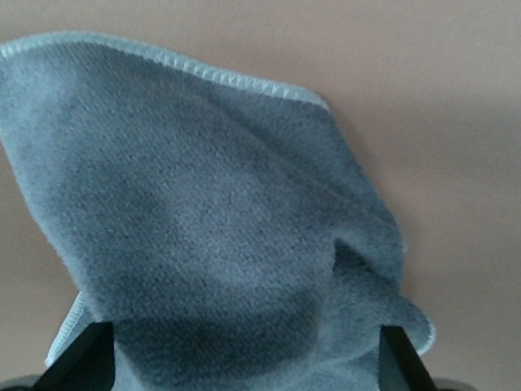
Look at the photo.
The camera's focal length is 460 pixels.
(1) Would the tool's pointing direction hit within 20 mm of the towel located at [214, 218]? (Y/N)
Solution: N
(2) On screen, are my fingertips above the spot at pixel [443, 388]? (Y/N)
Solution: Y
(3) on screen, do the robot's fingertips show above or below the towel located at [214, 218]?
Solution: below
